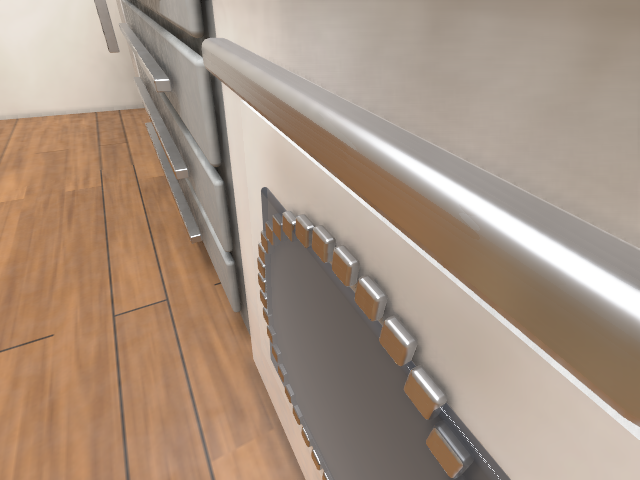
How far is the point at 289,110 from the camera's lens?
12.0 cm

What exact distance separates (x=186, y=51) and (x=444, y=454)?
1.946 ft

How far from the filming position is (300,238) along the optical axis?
0.803 ft

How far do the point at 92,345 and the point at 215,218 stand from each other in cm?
46.1

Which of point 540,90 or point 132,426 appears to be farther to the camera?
point 132,426

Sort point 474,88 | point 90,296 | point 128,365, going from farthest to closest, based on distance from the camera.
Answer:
point 90,296 > point 128,365 > point 474,88

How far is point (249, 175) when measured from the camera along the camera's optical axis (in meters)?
0.350

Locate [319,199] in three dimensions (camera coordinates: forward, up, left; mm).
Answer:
(218, 27, 0)

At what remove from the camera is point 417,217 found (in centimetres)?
7.5

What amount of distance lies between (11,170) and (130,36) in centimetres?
90.0

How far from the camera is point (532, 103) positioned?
0.099m

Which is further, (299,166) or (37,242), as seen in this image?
(37,242)

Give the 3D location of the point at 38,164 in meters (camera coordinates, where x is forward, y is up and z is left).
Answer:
(1.475, 0.337, 1.258)

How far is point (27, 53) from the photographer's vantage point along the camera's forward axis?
5.785 feet

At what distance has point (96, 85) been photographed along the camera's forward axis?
1.980 meters

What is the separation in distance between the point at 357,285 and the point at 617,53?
0.452 feet

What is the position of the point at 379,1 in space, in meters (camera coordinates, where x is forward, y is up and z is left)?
(0.141, 0.102, -0.025)

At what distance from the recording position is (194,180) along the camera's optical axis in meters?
0.796

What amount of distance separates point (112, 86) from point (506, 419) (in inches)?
99.64

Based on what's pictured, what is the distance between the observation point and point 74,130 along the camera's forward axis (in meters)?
1.802

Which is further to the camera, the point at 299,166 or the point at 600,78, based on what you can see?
the point at 299,166

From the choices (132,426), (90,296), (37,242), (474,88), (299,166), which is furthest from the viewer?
(37,242)

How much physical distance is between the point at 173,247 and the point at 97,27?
1615 mm
